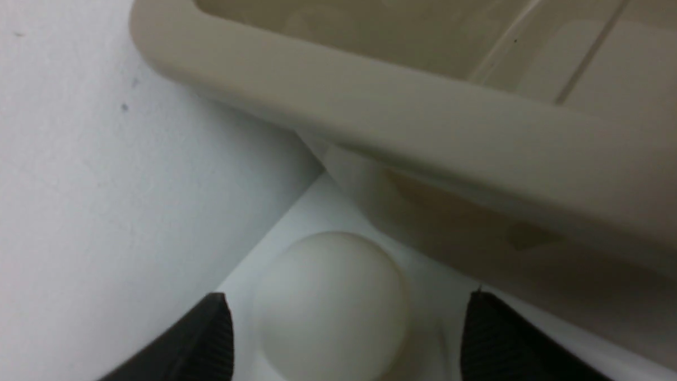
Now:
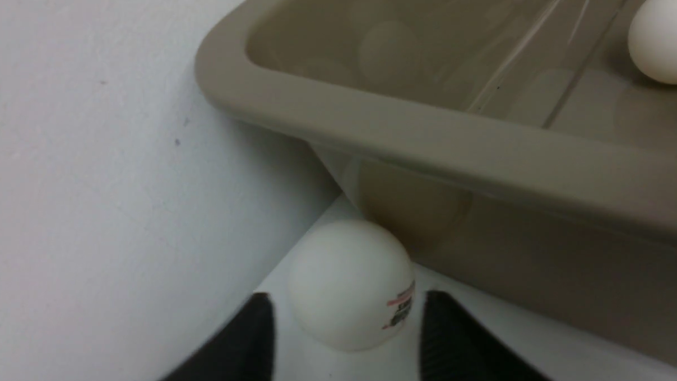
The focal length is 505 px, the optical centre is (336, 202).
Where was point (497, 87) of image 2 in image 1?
[515, 40]
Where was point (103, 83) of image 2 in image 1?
[18, 35]
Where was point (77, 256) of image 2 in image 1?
[4, 245]
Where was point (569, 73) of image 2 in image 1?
[598, 24]
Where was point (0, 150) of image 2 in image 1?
out of view
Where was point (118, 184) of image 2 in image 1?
[50, 159]
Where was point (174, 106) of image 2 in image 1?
[116, 63]
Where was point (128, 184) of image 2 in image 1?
[62, 159]
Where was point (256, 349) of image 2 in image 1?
on the gripper
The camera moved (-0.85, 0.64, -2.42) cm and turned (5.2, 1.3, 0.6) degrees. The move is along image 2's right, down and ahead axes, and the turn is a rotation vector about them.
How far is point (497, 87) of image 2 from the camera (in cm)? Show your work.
Match in image 1: (515, 40)
Lens distortion: small
Without the rotation = (515, 40) rotated by (-5.2, -1.3, -0.6) degrees = (497, 89)
Parallax in y = 89 − 87 = 2 px, too small to triangulate
Depth by eye ≈ 25.3 cm
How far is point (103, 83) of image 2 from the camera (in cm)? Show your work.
Match in image 1: (18, 35)
Lens distortion: small
Without the rotation = (18, 35) rotated by (-5.2, -1.3, -0.6) degrees = (9, 86)
Parallax in x = 9 − 103 = -94 px
Pixels from centre = 9 − 336 = -327 px
Depth = (focal length × move right − pixels from centre × move ahead) / parallax = (505 × (-0.85) − (-327) × (-2.42)) / (-94) = (-429.25 − 791.34) / (-94) = -1220.59 / (-94) = 13.0 cm
